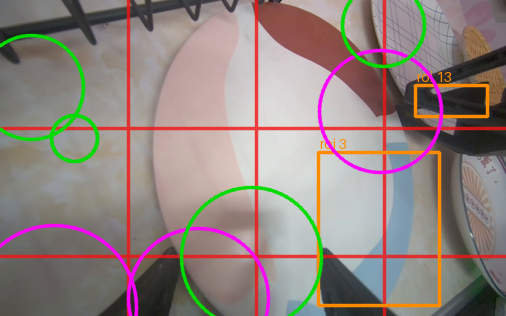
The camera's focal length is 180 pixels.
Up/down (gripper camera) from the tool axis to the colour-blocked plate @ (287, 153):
Up.
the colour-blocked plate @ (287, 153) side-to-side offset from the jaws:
Right 33 millimeters.
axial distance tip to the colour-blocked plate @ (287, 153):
60 millimeters.
